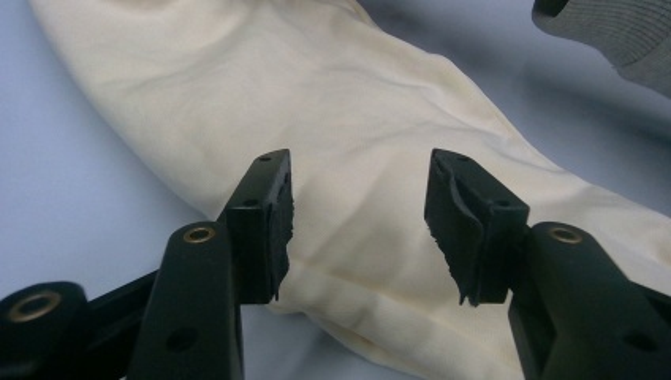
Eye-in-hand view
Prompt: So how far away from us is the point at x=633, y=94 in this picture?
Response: Close to 11.0 inches.

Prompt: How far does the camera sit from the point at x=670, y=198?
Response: It's about 8.8 inches away.

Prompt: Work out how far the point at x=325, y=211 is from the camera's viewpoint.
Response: 5.4 inches, roughly.

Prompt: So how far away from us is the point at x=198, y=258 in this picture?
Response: Roughly 2.6 inches.

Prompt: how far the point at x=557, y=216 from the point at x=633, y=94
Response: About 8.4 inches.

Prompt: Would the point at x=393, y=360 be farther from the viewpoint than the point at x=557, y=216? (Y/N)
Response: N

